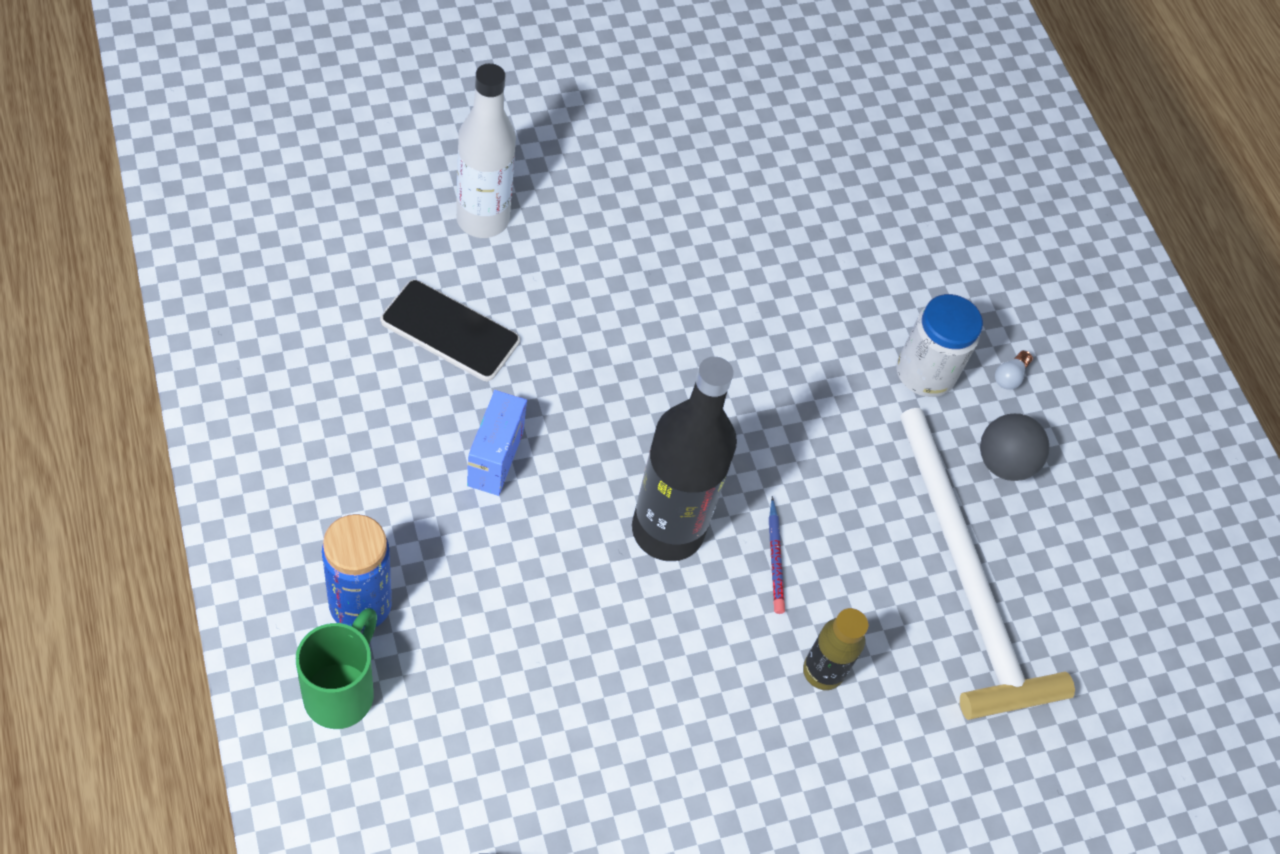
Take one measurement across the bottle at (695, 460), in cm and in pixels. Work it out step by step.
Physical span ≈ 7.3 cm
Opposite edges: (651, 445), (727, 471)
Apparent span = √((727 - 651)² + (471 - 445)²) = 80 px
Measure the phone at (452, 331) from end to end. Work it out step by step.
Physical span ≈ 13.9 cm
Opposite edges: (394, 299), (506, 360)
Apparent span = √((506 - 394)² + (360 - 299)²) = 128 px
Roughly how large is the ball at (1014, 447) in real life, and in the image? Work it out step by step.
Physical span ≈ 7.0 cm
Opposite edges: (980, 447), (1049, 447)
Apparent span = 1049 - 980 = 69 px
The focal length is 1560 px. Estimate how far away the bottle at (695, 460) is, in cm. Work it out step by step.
Distance from the camera = focal length × physical span / apparent span = 1560 × 7.3 / 80 = 142.3 cm
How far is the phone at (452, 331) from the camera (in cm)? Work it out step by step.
Distance from the camera = focal length × physical span / apparent span = 1560 × 13.9 / 128 = 169.4 cm
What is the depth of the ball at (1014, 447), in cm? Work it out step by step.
Distance from the camera = focal length × physical span / apparent span = 1560 × 7.0 / 69 = 158.3 cm
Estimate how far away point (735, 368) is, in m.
1.699
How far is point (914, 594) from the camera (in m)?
1.587
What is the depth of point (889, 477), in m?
1.653
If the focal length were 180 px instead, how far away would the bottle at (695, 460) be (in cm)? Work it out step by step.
Distance from the camera = focal length × physical span / apparent span = 180 × 7.3 / 80 = 16.4 cm
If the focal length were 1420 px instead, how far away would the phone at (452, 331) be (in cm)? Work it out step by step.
Distance from the camera = focal length × physical span / apparent span = 1420 × 13.9 / 128 = 154.2 cm
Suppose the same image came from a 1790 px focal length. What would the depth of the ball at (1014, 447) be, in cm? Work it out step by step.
Distance from the camera = focal length × physical span / apparent span = 1790 × 7.0 / 69 = 181.6 cm
